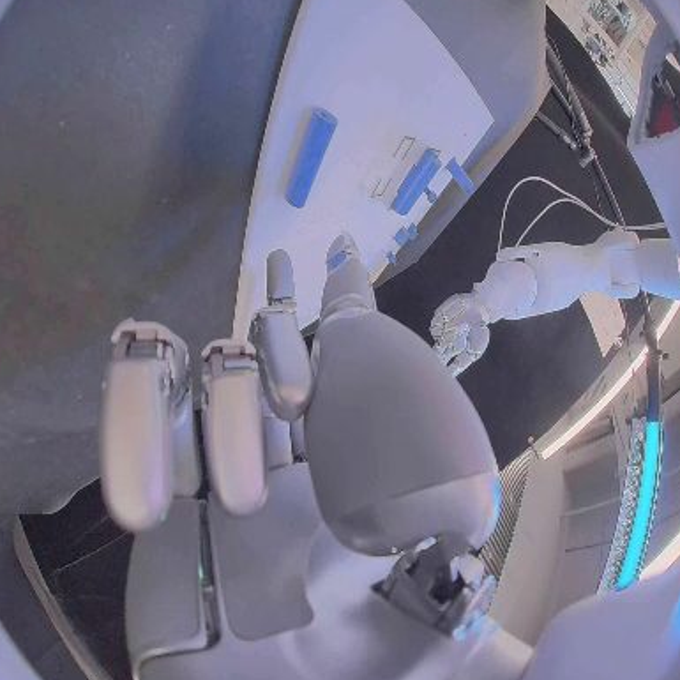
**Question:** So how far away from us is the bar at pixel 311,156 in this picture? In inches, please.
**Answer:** Around 4.4 in.

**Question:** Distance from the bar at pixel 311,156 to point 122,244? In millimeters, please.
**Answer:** I'd say 106 mm.

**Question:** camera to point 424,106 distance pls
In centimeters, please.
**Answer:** I'd estimate 15.5 cm.

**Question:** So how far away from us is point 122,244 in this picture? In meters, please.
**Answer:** Somewhere near 0.084 m.

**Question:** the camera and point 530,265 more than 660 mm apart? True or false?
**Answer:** false

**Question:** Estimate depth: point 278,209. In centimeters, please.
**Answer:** Point 278,209 sits about 14.8 cm away.

